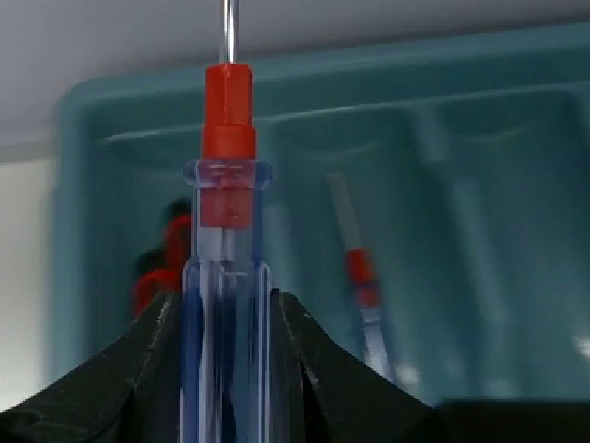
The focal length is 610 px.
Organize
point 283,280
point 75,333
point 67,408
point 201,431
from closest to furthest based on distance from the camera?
point 67,408 → point 201,431 → point 75,333 → point 283,280

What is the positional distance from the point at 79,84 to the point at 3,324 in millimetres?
181

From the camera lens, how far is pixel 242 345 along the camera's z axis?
12.8cm

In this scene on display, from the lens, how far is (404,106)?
45.7 centimetres

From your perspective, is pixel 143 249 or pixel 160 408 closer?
pixel 160 408

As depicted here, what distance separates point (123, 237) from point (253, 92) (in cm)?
13.7

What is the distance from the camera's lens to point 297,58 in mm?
425

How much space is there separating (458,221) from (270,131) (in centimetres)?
14.5

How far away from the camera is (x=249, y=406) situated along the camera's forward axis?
0.127 m

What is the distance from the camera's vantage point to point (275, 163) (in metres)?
0.439

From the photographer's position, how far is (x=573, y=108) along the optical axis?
46.6 cm

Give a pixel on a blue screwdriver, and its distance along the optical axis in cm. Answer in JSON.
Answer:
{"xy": [227, 409], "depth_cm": 12.6}

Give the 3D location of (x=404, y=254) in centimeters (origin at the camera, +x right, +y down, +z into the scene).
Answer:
(7.7, 2.3, 44.7)

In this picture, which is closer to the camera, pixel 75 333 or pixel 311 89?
pixel 75 333

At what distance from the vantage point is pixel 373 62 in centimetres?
42.8

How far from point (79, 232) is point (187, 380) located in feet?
0.863

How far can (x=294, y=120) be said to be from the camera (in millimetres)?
452

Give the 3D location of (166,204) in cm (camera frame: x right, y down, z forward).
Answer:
(-9.7, -1.3, 45.5)
